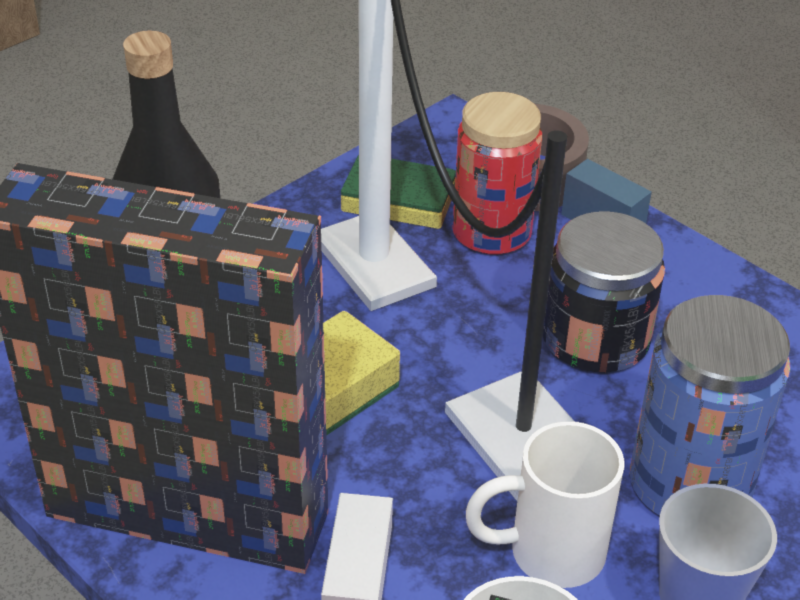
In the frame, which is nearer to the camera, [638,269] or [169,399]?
[169,399]

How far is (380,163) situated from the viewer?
3.587 ft

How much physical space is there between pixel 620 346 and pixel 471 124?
21.9cm

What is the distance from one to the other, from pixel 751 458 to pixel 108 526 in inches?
17.59

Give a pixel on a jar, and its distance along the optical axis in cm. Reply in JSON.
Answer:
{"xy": [603, 291], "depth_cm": 103.1}

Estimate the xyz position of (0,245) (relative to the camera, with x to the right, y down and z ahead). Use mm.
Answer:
(-233, -32, 799)

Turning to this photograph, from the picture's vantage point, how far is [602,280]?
40.27 inches

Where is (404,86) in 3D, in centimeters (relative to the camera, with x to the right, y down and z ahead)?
(0.8, -39.4, 252.9)

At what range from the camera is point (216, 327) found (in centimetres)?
79.9

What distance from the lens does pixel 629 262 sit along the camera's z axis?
1.03 metres

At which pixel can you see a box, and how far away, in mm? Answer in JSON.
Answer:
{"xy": [168, 362], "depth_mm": 829}

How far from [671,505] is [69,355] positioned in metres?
0.40

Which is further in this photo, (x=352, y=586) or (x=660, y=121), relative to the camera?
(x=660, y=121)

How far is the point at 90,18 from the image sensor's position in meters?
2.69

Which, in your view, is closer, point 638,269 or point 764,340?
point 764,340

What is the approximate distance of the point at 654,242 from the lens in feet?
3.45

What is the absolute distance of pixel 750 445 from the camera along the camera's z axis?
917mm

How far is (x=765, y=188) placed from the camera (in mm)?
2318

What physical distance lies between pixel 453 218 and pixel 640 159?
124.0cm
